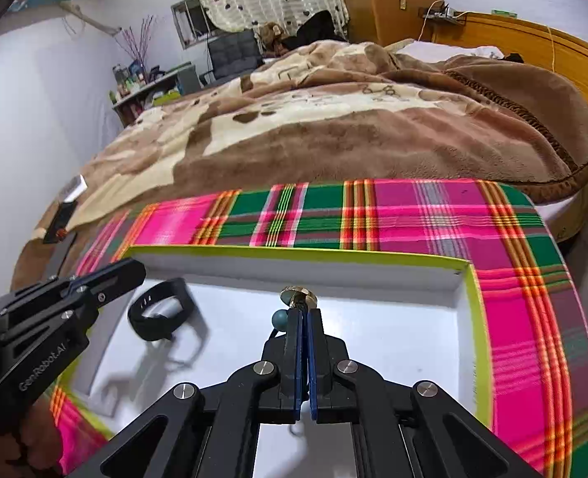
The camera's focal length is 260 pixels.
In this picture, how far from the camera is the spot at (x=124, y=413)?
Approximately 0.126 metres.

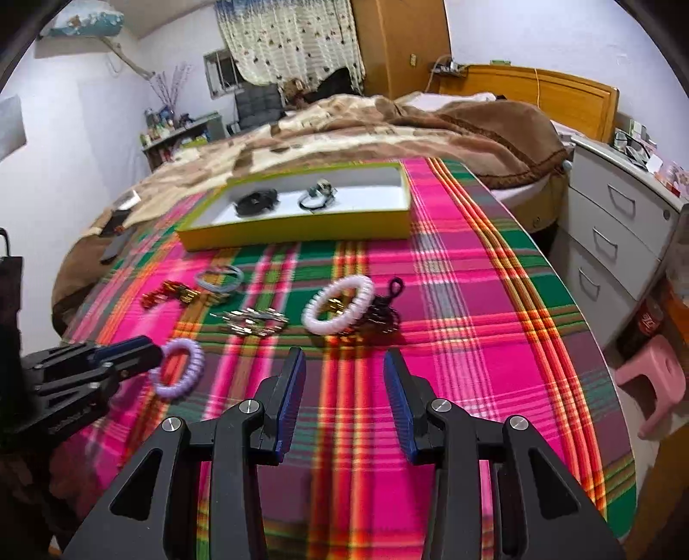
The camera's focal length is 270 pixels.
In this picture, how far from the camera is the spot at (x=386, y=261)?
Approximately 0.231 metres.

